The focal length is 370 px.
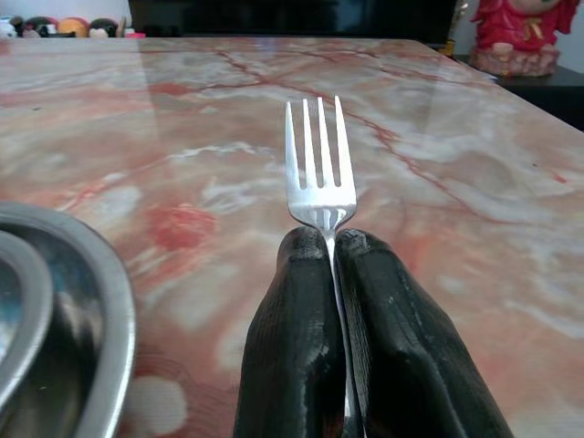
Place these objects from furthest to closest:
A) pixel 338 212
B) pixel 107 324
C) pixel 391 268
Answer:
pixel 338 212 → pixel 107 324 → pixel 391 268

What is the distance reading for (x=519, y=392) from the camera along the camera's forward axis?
0.133 m

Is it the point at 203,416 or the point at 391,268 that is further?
the point at 203,416

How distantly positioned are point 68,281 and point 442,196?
21.7 cm

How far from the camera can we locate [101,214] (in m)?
0.221

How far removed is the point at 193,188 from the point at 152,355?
0.129m

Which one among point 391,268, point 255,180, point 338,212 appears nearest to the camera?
point 391,268

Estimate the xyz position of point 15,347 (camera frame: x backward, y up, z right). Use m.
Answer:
(-0.095, -0.034, -0.071)

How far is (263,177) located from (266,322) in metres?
0.203

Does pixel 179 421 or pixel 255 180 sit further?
pixel 255 180

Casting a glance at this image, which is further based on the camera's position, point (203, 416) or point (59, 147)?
point (59, 147)

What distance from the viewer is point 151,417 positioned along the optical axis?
0.405ft

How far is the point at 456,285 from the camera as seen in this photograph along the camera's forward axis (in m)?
0.177

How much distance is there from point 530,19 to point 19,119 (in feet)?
4.543

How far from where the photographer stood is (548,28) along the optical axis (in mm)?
1164

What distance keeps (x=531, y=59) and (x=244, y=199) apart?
1314 millimetres

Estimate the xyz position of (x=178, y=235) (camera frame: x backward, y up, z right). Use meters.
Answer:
(-0.205, -0.011, -0.063)

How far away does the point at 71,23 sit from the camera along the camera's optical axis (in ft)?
4.182

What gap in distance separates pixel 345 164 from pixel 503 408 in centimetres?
10.4

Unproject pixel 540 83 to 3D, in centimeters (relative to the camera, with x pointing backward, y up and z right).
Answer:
(-111.1, 40.3, 76.3)

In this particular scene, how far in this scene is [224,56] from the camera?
58.6cm

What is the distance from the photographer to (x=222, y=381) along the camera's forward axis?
0.135m

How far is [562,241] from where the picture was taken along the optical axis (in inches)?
8.21
